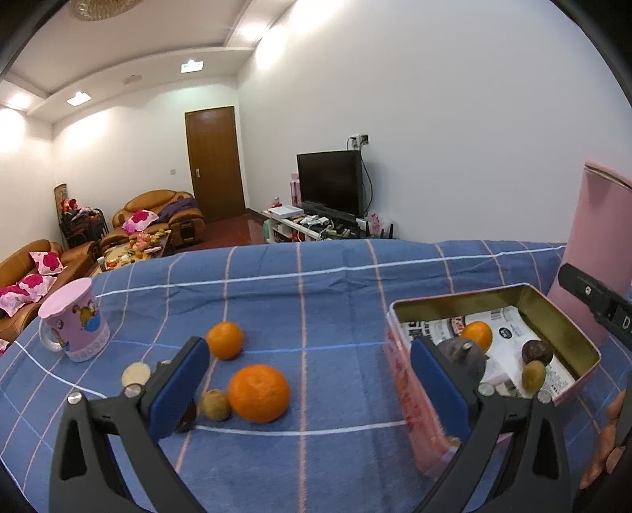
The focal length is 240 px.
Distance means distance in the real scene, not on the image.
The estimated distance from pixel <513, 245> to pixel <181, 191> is 4.377 m.
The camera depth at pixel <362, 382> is 0.189 m.
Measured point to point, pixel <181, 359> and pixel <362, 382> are 0.157 m apart.
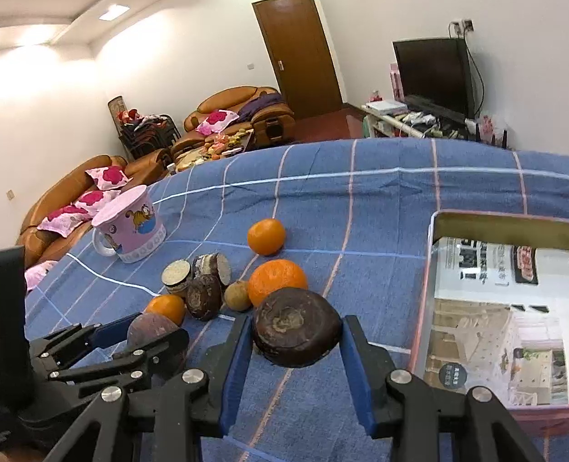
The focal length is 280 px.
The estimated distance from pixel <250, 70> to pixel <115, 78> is 2.250 m.
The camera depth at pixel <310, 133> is 3.484 m.
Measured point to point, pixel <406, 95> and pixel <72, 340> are 2.208 m apart.
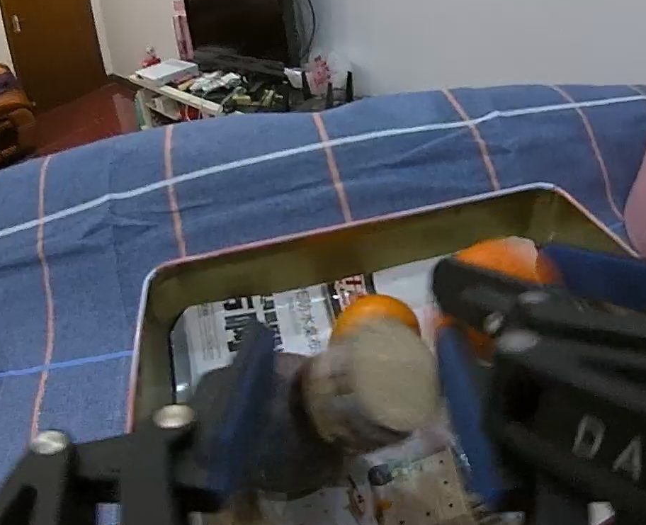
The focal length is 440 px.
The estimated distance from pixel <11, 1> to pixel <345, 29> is 3.563 m.
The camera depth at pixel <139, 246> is 0.224 m.
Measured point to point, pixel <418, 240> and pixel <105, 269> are 0.169 m apart.
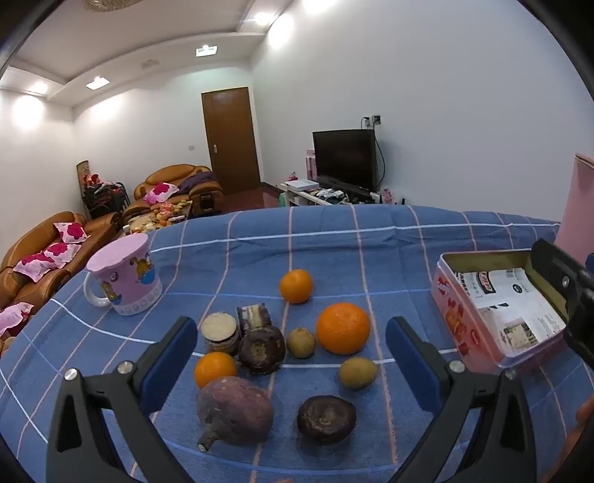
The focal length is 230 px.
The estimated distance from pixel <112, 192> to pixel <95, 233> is 1.075 m.
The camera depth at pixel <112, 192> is 2.771 m.
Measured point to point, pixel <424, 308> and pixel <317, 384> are 0.141 m apart.
